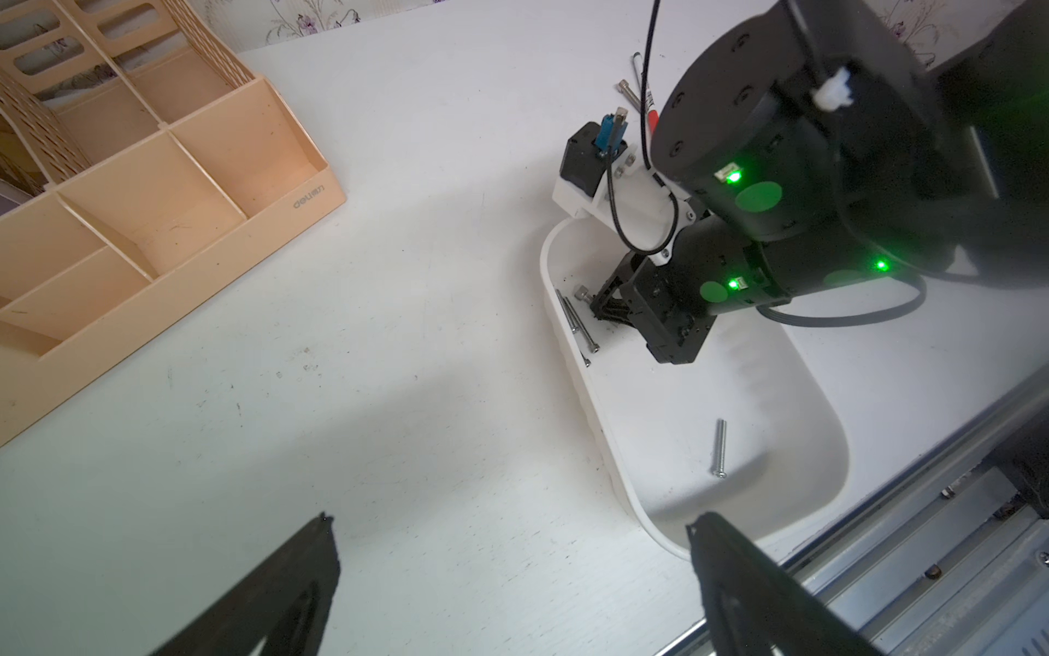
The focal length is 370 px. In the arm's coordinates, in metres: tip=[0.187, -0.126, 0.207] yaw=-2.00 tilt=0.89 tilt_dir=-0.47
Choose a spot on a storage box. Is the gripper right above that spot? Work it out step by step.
Storage box: pixel (187, 171)
Spot straight below the gripper: (505, 509)
Gap right in the image: about -0.264 m
Gap up in the image: about 0.236 m
Image right, in the arm's axes = (cos(yaw), sin(yaw)) = (cos(-2.00), sin(-2.00)) = (-0.416, -0.909)
Image up, in the arm's axes = (-sin(yaw), cos(yaw)) = (0.909, -0.416)
Move = gap right * image right + gap up * image up = -0.264 * (-0.416, -0.909) + 0.236 * (0.909, -0.416) = (0.324, 0.142) m
Target = tip + move = (0.187, -0.126) + (0.324, 0.142) = (0.511, 0.016) m
Length of the move = sqrt(0.324^2 + 0.142^2) = 0.354 m
Lined up (within 0.02 m)? 0.354 >= 0.02, so no
